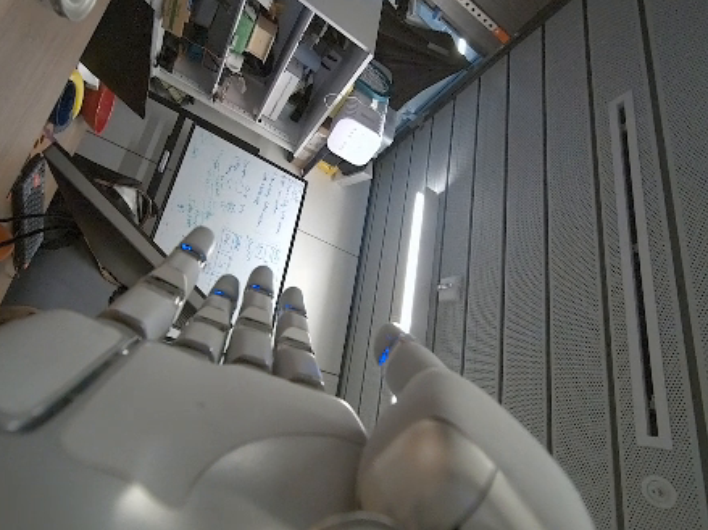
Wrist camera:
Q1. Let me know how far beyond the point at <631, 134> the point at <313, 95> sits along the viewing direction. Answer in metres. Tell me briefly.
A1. By about 0.97 m.

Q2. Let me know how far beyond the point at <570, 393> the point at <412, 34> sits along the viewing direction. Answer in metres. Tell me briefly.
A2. By about 0.95 m.

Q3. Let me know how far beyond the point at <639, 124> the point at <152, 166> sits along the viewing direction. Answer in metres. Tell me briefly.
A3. By about 0.66 m.

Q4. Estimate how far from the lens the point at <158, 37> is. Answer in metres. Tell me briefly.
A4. Looks like 1.88 m.

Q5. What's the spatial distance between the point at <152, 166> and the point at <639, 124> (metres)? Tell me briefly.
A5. It comes to 2.41 m.

